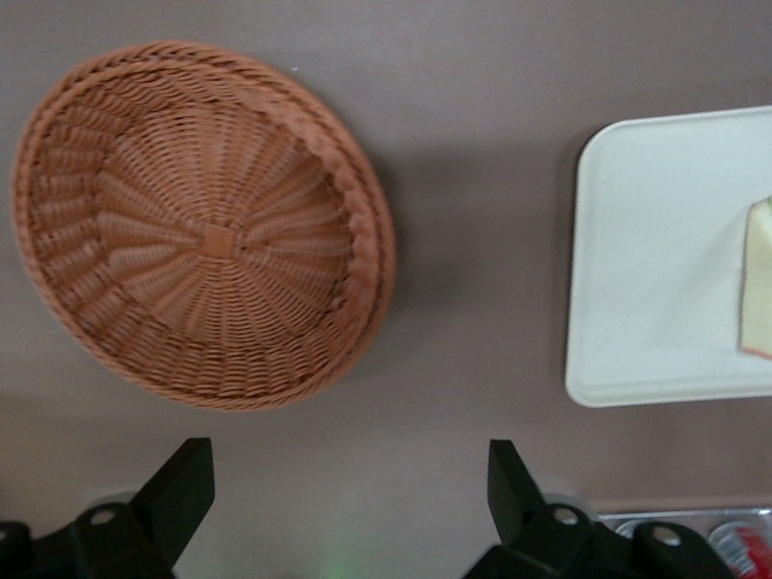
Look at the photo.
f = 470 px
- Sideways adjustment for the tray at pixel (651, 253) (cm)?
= 24.0 right
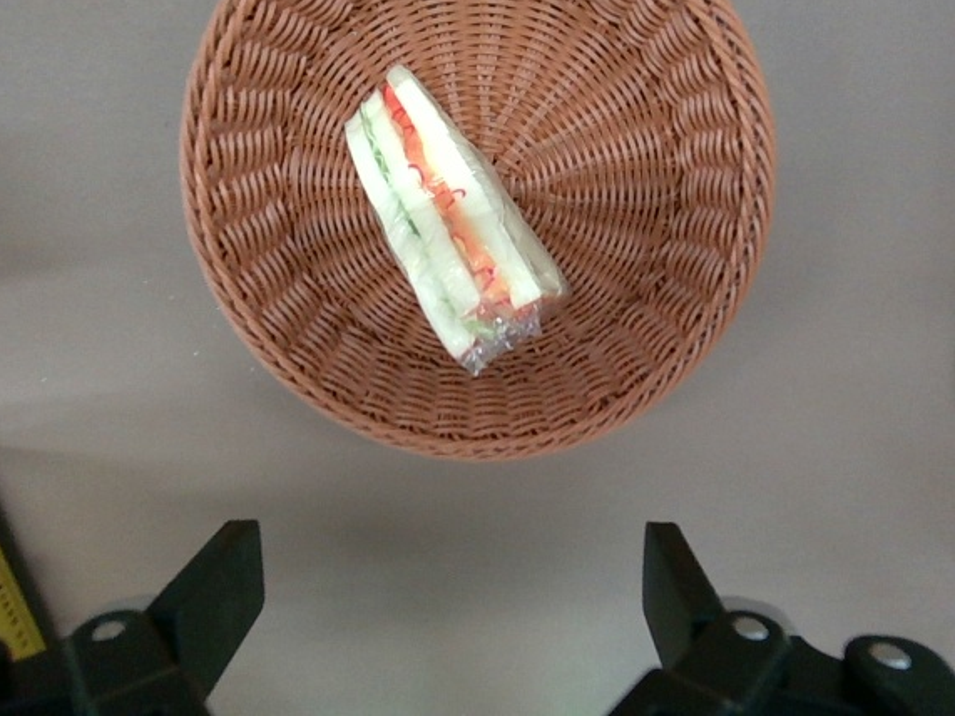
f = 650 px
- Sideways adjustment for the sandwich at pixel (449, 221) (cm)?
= 1.2 left
